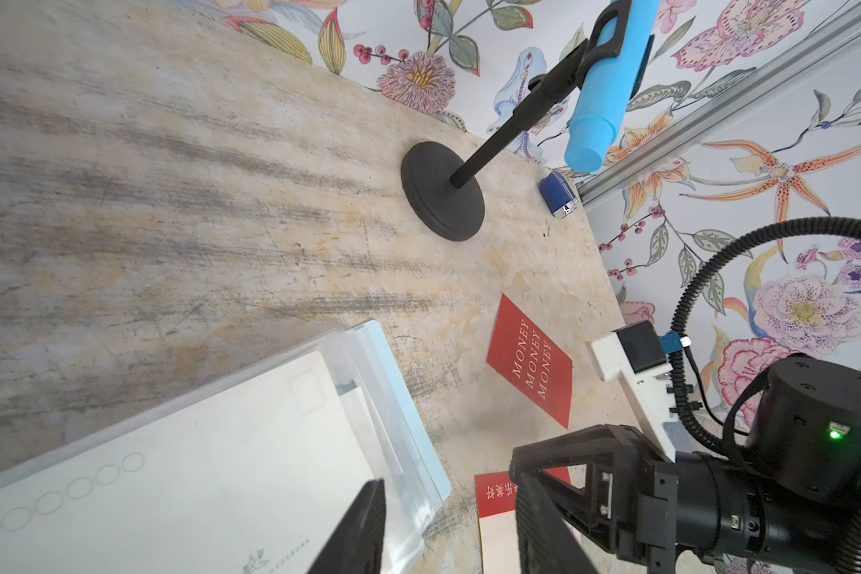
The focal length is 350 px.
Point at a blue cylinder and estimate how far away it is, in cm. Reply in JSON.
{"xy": [594, 126], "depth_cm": 21.8}
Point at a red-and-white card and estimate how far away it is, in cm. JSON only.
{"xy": [525, 357], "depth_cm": 40.3}
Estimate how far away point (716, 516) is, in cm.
21.5
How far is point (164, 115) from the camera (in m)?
0.23
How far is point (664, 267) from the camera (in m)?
0.66
